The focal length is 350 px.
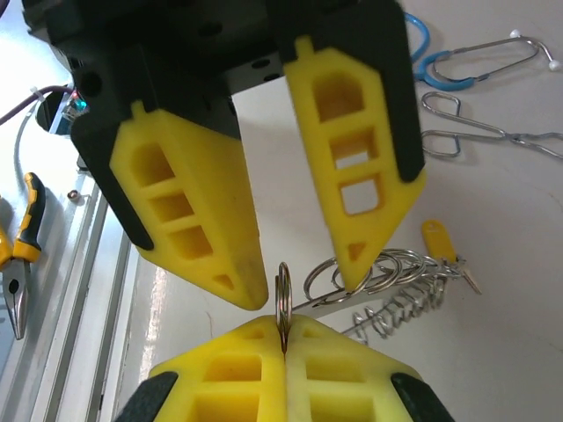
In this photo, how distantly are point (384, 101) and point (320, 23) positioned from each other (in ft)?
0.07

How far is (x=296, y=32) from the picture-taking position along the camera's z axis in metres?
0.07

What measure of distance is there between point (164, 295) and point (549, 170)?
1.343ft

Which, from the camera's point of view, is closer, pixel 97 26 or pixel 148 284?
pixel 97 26

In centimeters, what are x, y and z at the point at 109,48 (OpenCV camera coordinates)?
(-4.2, -4.0, 8.4)

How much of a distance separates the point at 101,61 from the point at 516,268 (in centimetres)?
35.2

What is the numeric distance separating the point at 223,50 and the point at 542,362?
1.062ft

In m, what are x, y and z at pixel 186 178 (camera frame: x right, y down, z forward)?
(-0.023, -0.008, 0.086)

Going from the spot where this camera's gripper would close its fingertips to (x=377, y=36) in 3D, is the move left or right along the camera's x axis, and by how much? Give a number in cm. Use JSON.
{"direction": "right", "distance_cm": 1.8}

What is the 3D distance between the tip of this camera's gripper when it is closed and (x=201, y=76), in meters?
0.09

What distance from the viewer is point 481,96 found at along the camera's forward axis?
1.389 ft

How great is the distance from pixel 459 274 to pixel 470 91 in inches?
9.97

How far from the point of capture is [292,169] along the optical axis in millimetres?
361

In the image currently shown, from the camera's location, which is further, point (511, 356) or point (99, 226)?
point (99, 226)

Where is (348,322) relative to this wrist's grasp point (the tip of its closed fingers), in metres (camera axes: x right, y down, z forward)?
(0.055, 0.057, 0.188)

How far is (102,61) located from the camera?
0.273 ft

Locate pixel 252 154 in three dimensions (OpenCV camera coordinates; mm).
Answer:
(-29, -61, 371)

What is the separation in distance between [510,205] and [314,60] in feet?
1.16

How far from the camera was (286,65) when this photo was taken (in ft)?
0.24

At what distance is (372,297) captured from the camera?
0.28 meters

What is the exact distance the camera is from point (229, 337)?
78mm

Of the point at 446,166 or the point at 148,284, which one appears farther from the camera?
the point at 446,166

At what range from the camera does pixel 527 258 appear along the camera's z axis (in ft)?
1.03

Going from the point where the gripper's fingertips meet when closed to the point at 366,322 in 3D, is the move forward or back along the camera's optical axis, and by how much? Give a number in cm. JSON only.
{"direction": "forward", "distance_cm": 18.4}

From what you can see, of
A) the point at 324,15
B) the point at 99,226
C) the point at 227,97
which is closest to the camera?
the point at 324,15

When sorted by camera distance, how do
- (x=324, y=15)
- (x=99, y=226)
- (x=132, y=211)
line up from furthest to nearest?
(x=99, y=226)
(x=132, y=211)
(x=324, y=15)

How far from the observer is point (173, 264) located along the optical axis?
96 mm
